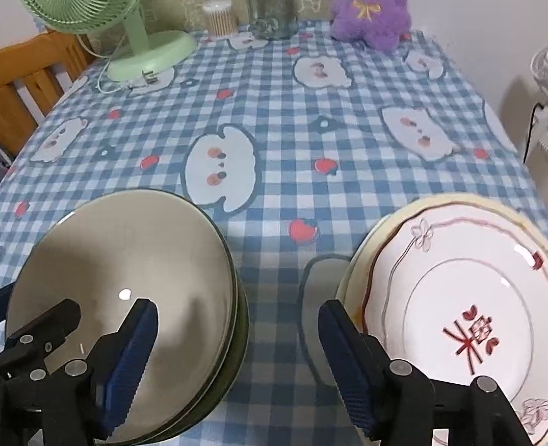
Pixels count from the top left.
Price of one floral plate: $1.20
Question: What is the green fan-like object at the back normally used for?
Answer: It is normally used for blowing air to cool people.

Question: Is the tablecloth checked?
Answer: Yes, it's blue and white checked.

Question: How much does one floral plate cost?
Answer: $1.20

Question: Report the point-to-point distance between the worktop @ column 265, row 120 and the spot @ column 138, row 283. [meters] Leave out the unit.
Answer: 0.249

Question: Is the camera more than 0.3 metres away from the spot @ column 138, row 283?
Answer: no

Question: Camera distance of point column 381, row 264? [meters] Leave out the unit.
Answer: 0.177

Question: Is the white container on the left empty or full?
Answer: Empty

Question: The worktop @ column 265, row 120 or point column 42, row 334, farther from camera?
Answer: worktop @ column 265, row 120

